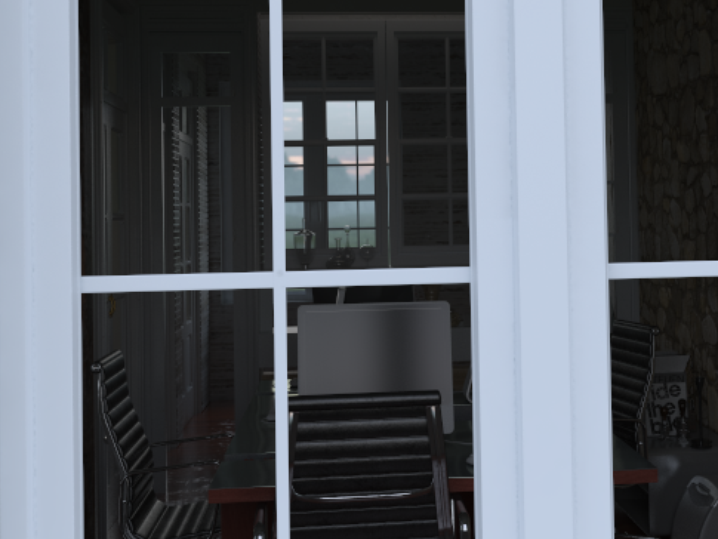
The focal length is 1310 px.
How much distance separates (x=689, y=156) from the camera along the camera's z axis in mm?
6322

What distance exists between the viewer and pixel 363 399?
352 cm

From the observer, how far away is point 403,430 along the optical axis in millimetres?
3576

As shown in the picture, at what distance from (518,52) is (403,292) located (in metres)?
3.96

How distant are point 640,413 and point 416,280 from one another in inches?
142

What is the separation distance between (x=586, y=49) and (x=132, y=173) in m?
5.66

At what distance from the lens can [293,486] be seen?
3602 mm

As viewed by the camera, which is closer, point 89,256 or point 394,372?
point 394,372

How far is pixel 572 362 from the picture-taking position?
1.85 metres

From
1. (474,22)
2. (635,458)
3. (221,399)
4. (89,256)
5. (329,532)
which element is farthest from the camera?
(221,399)

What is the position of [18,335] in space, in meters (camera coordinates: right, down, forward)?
(-0.45, 0.09, 1.82)

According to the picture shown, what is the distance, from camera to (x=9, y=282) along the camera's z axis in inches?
71.7

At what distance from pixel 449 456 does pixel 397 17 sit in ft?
13.7

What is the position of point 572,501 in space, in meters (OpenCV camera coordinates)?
(0.30, 0.32, 1.84)

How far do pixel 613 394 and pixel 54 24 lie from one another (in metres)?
4.11

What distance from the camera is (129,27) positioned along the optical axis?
7.25m

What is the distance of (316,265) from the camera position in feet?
25.5

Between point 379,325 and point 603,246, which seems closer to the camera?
point 603,246

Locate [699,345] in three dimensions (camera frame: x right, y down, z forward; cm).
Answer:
(165, 37, 626)

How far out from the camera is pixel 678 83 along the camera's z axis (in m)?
6.50

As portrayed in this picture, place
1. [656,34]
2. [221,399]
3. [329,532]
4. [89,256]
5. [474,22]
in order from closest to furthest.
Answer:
[474,22] < [329,532] < [89,256] < [656,34] < [221,399]

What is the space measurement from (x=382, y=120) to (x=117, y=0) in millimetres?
1744

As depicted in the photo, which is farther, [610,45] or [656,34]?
[610,45]
